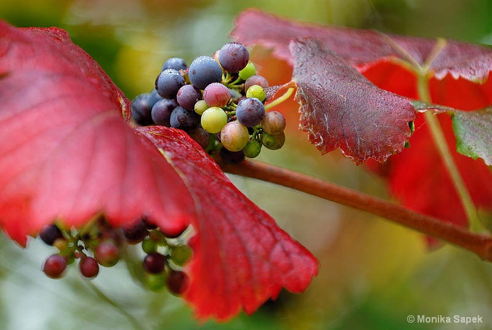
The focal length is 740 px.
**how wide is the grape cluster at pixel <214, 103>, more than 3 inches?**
nope

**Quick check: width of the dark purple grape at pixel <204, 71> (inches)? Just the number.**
0.4

